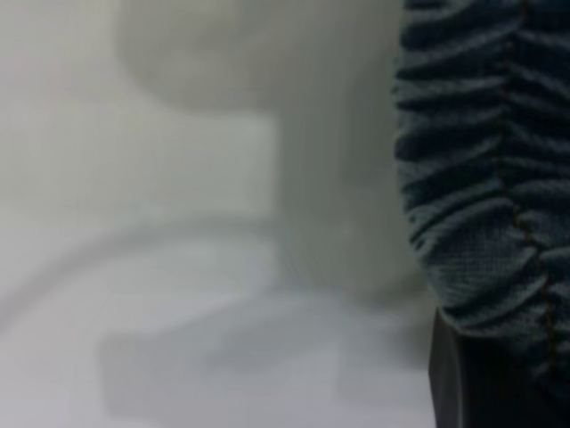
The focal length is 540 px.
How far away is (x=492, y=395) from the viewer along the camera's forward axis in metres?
0.090

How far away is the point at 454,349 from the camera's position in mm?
106

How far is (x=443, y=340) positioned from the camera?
0.119m

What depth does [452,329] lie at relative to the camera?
0.114 metres

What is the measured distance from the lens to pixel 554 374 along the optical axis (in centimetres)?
9.7

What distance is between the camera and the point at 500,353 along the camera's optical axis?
0.104 meters

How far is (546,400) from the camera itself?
0.092m

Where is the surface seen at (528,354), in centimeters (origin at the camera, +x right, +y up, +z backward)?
(4.5, -2.5, -10.4)

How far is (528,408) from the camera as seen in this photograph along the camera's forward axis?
0.087 m

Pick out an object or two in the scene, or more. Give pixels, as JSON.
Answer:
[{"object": "gathered waistband", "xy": [481, 178]}]
